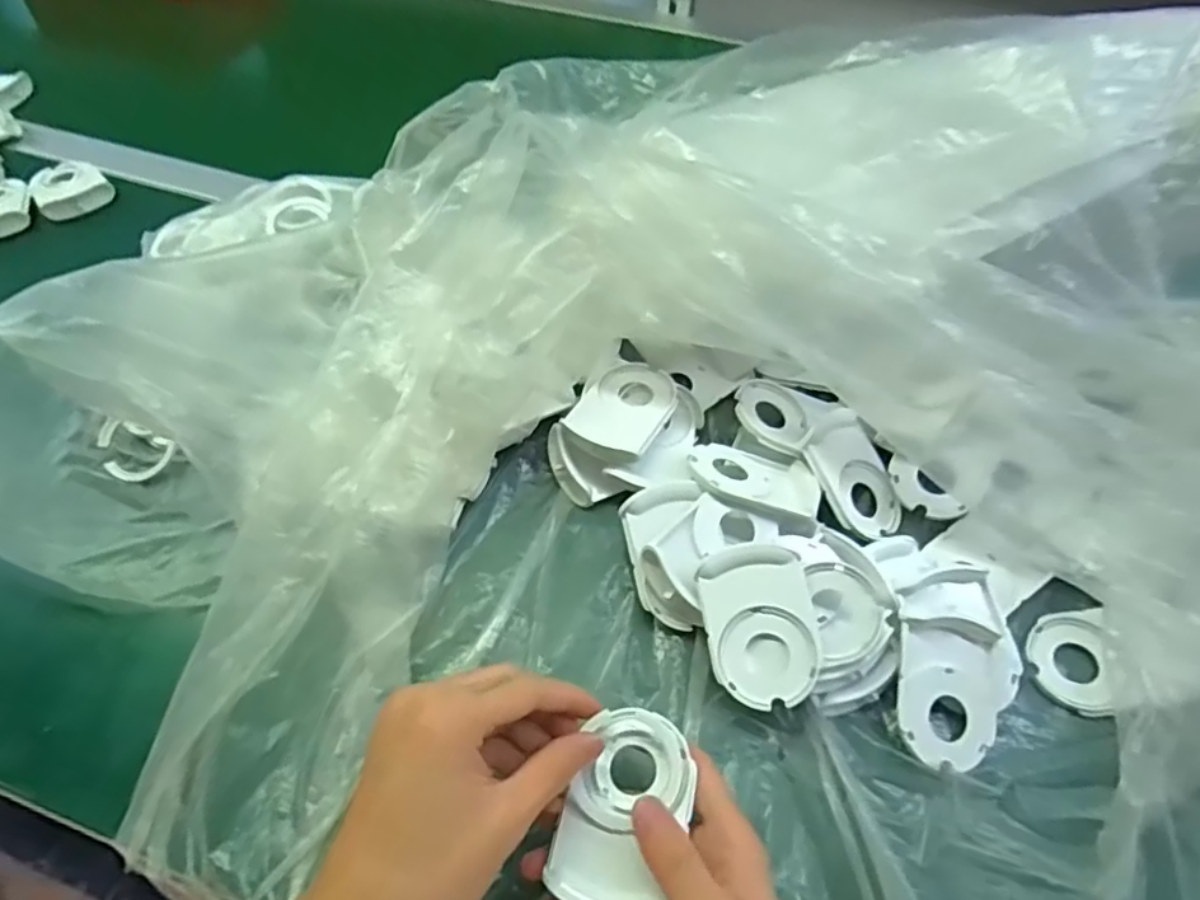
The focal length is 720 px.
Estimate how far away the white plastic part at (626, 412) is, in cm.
46.6
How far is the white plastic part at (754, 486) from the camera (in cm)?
44.1
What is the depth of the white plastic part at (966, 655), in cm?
38.8
